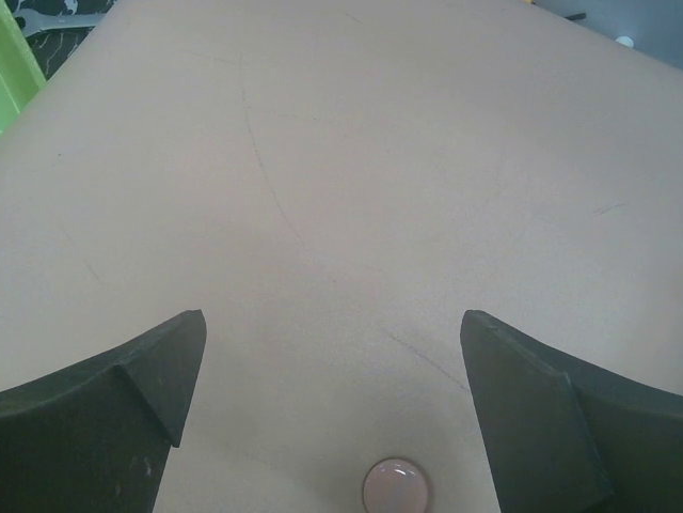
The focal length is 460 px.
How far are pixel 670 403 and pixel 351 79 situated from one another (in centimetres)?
20.0

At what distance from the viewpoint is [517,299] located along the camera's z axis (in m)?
0.197

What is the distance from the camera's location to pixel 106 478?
0.086 metres

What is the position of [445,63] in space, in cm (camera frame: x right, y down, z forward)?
(5.2, -9.7, 23.2)

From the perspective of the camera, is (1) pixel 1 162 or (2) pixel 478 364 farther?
(1) pixel 1 162

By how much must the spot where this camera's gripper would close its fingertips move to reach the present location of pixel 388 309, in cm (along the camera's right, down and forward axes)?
(2.3, 0.2, 4.9)

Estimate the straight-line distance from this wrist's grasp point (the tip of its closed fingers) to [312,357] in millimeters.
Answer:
51

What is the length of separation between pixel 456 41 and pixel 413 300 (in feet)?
0.449

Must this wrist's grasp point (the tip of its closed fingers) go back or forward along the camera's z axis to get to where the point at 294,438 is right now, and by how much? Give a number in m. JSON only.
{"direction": "forward", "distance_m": 0.037}

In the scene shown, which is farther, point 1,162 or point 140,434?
point 1,162

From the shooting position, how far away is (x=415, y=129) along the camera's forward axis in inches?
8.74

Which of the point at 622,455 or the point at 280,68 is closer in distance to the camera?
the point at 622,455

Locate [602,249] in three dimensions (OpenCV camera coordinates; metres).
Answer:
(0.114, -0.003, 0.201)

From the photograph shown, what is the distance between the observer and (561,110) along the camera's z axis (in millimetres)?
222

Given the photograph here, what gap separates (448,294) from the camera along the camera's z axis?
0.651 feet

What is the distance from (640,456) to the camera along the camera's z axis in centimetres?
6.1

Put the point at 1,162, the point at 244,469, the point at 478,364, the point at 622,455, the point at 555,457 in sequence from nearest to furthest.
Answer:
the point at 622,455, the point at 555,457, the point at 478,364, the point at 244,469, the point at 1,162

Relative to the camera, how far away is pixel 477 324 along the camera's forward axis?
0.430 feet

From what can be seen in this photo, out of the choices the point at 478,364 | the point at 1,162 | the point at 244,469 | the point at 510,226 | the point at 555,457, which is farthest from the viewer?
the point at 1,162

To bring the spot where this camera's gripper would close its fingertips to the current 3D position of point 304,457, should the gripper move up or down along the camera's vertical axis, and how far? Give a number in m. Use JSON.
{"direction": "down", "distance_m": 0.060}

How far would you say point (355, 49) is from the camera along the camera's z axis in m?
0.237

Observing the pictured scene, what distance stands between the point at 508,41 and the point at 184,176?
17.6 centimetres

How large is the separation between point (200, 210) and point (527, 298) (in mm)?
151

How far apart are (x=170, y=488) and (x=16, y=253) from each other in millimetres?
130

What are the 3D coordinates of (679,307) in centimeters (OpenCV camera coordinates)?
(14.5, 2.2, 19.8)

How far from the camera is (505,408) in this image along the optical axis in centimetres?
11.1

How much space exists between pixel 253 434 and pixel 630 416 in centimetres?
15.3
